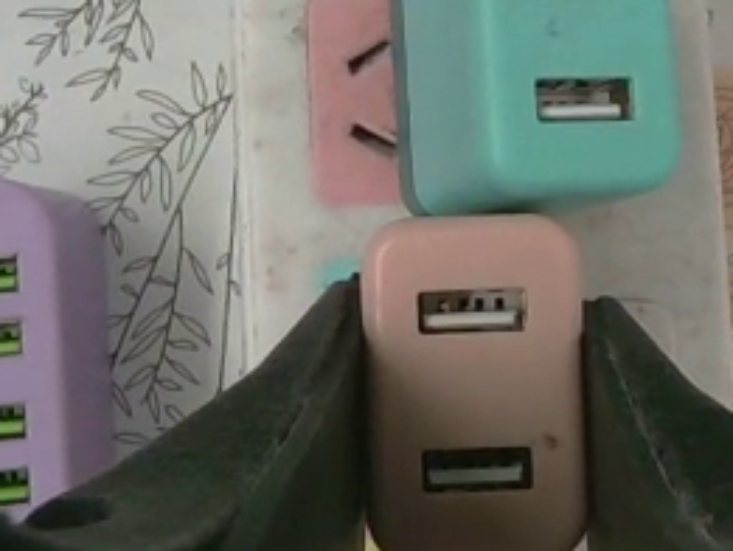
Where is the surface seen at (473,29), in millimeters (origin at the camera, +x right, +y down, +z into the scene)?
(13, -29, 128)

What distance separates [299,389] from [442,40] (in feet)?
0.175

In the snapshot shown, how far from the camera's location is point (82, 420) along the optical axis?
7.17 inches

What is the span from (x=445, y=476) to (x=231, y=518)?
0.054 meters

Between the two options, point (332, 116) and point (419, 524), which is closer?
point (419, 524)

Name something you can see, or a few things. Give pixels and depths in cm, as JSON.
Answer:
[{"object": "teal charger", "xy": [537, 40], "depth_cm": 12.6}, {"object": "pink charger", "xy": [476, 383], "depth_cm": 12.8}]

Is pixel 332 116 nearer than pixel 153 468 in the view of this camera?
No

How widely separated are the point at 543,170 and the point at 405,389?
30mm

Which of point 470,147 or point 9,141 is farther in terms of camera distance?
point 9,141

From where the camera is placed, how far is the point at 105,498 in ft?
0.273

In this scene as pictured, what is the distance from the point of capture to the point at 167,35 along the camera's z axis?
0.204 metres

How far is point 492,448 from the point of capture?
0.128m

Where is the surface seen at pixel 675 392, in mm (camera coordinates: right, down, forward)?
(29, 11, 102)

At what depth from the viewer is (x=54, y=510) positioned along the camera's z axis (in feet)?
0.264

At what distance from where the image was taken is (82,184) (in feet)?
0.667

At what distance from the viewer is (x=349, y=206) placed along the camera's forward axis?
173 millimetres

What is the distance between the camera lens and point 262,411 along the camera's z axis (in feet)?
0.336

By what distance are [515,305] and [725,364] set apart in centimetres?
6.2
